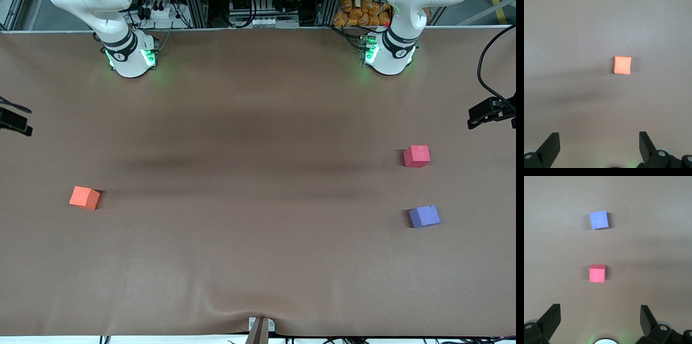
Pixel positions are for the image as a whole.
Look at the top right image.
narrower than 30 millimeters, the orange block at (622, 65)?
(A) Yes (B) No
Answer: B
